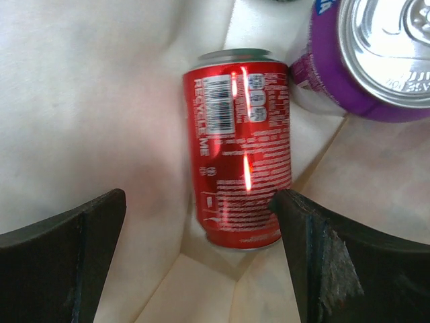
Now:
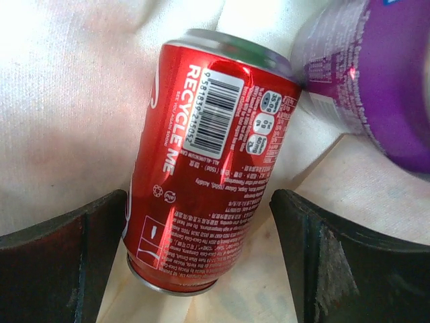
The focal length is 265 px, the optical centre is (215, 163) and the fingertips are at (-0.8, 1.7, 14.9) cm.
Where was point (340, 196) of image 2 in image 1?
[346, 172]
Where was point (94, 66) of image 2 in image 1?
[139, 93]
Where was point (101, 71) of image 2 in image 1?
[144, 96]
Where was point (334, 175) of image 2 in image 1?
[338, 157]
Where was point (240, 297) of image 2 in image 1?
[272, 274]
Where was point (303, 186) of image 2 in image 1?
[317, 170]
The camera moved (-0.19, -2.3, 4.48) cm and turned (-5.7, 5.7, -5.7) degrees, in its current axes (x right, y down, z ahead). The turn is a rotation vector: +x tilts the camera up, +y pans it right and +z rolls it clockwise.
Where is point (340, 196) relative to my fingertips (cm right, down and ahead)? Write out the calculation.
In image 1: (346, 172)
Lens distortion: small
Corrected for the turn = (346, 172) rotated by (5.7, -5.7, 5.7) degrees = (314, 157)
Shift in y = 157 - 196 = -39 px
Pixels from centre = 157 - 163 = -6 px
Depth = (focal length * move down - pixels from centre * move ahead) / shift = (265 * (-2.3) - (-6) * 4.48) / (-39) = (-609.5 - (-26.88)) / (-39) = -582.62 / (-39) = 14.9 cm
Right of the camera = (x - centre x) * depth / focal length = (340 - 215) * 14.9 / 265 = 7.0 cm
Down from the camera = (y - centre y) * depth / focal length = (196 - 163) * 14.9 / 265 = 1.9 cm
From the fingertips = (right, down, depth) - fingertips = (7.0, 1.9, 14.9) - (-0.8, 1.7, 14.9) = (7.8, 0.2, 0.0) cm
Is that point where the fingertips would close? no
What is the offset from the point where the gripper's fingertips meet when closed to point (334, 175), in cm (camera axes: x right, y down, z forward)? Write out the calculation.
In image 1: (338, 157)
Lens distortion: small
Corrected for the turn = (338, 157) rotated by (5.7, -5.7, 5.7) degrees = (309, 142)
Shift in y = 142 - 175 = -33 px
Pixels from centre = 142 - 163 = -21 px
Depth = (focal length * move down - pixels from centre * move ahead) / shift = (265 * (-2.3) - (-21) * 4.48) / (-33) = (-609.5 - (-94.08)) / (-33) = -515.42 / (-33) = 15.6 cm
Right of the camera = (x - centre x) * depth / focal length = (334 - 215) * 15.6 / 265 = 7.0 cm
Down from the camera = (y - centre y) * depth / focal length = (175 - 163) * 15.6 / 265 = 0.7 cm
From the fingertips = (right, down, depth) - fingertips = (7.0, 0.7, 15.6) - (-0.8, 1.7, 14.9) = (7.8, -1.0, 0.7) cm
Is that point where the fingertips would close? no
